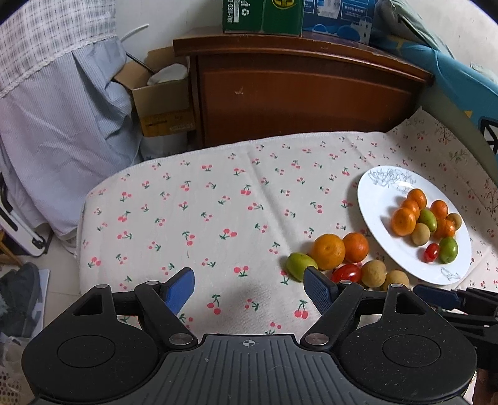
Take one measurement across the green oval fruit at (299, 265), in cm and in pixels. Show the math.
Real size ≈ 2.4 cm
Edges: (291, 274), (309, 256)
Apparent size = √((309 - 291)² + (274 - 256)²) = 25 px
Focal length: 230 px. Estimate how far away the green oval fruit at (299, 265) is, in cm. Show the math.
Depth = focal length × real size / apparent size = 230 × 2.4 / 25 = 22.1 cm
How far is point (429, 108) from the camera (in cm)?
34.4
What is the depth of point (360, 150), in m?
0.360
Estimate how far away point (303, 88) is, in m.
0.346
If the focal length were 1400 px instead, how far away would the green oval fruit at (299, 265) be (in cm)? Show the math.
Depth = focal length × real size / apparent size = 1400 × 2.4 / 25 = 134.4 cm
